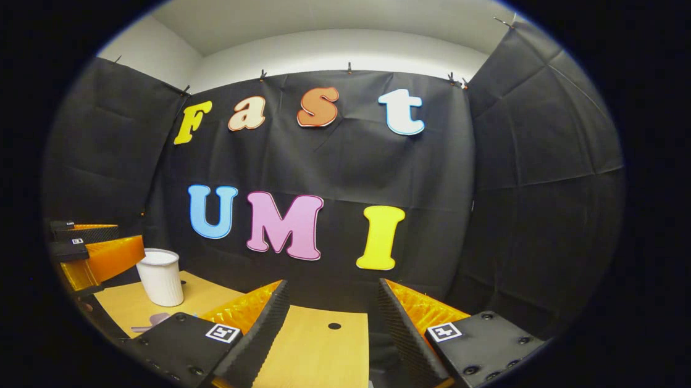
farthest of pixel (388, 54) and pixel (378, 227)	pixel (388, 54)
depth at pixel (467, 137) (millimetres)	747
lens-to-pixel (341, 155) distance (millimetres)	818
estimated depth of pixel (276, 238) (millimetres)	798
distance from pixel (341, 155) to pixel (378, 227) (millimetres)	368
